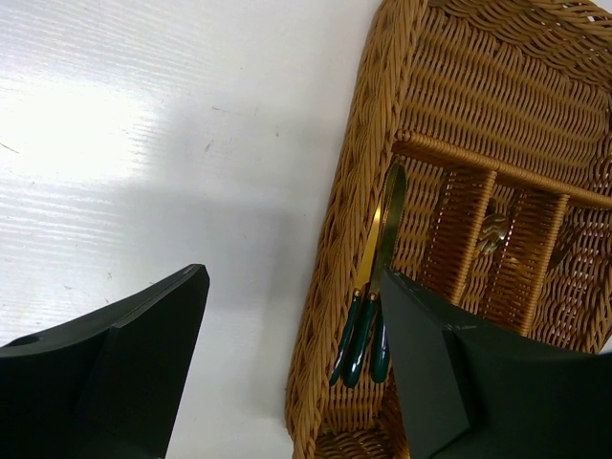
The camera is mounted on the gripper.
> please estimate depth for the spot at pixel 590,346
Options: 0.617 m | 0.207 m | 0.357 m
0.357 m
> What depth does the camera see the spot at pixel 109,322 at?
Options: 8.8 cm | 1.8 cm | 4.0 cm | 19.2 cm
8.8 cm
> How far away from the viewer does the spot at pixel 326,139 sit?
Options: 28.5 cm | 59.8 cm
28.5 cm
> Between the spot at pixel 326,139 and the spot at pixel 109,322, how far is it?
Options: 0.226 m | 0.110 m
0.226 m
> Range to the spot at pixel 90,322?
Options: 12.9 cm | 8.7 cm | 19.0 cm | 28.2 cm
8.7 cm
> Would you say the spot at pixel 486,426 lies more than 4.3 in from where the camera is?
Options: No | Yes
No
